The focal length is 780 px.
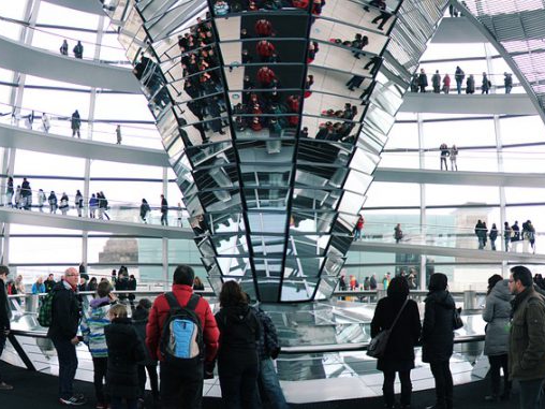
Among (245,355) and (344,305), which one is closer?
(245,355)

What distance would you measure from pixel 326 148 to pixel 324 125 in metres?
0.40

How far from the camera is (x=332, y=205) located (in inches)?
513

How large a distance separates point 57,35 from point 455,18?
14.2m

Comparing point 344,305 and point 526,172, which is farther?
point 526,172

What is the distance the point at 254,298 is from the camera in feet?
44.2

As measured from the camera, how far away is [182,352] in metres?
5.86

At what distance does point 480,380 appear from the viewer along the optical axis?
381 inches

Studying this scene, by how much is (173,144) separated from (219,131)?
1502mm

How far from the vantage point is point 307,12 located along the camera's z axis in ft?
37.2

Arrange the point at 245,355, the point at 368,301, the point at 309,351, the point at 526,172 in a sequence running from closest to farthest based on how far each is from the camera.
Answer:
the point at 245,355 → the point at 309,351 → the point at 368,301 → the point at 526,172

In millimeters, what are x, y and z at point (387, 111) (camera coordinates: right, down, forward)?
(2005, -1623, 13568)

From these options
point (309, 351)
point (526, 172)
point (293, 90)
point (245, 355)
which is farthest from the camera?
point (526, 172)

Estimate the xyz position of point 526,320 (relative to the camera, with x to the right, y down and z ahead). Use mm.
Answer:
(2015, 921, 6160)

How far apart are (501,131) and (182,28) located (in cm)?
2455

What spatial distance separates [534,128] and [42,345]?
27.0m

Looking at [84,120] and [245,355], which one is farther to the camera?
[84,120]

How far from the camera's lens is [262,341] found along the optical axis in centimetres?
681

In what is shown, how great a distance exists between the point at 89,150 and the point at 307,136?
18038mm

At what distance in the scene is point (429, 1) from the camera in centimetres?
1373

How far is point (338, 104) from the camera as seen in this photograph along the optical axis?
12384mm

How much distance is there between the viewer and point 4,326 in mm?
9595

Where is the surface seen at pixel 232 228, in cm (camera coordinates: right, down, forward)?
(-66, 39, 1300)
